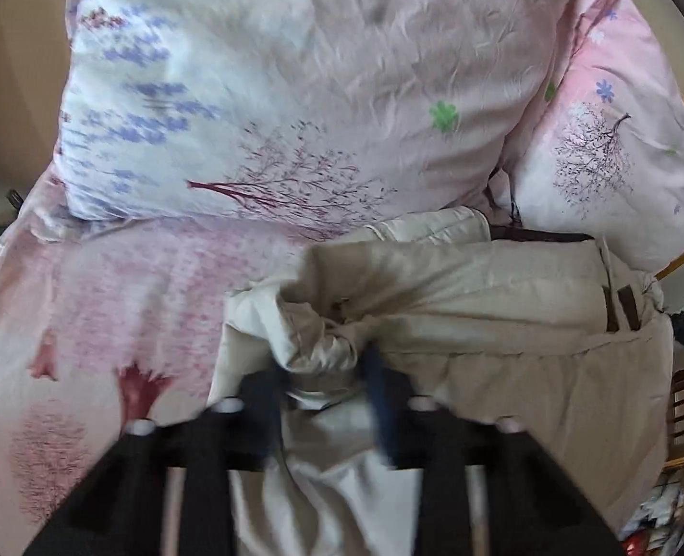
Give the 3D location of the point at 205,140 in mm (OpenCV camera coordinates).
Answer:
(-81, -83, 150)

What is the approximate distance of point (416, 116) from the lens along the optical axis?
0.540 ft

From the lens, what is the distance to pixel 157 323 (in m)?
0.17

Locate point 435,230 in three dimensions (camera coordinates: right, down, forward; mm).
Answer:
(70, -35, 210)

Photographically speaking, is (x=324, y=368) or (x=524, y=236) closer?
(x=324, y=368)

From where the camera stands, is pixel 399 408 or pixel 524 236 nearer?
pixel 399 408

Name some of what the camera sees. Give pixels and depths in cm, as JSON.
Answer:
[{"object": "pink tree-print bed sheet", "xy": [110, 301], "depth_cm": 17.1}, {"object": "beige puffer jacket", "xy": [494, 301], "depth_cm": 16.4}]

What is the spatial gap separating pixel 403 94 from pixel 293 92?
66 mm

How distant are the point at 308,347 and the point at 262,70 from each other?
14.4 cm

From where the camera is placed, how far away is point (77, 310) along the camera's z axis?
0.16 meters

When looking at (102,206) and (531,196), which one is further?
(531,196)

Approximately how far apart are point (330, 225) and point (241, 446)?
17.9 cm

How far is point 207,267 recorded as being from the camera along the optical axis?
194 mm

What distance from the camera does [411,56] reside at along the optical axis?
0.14 meters

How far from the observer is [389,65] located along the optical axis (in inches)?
5.45

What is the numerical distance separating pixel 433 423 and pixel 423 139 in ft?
0.56

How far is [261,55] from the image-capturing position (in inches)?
4.83

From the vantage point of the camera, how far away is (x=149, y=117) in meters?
0.13
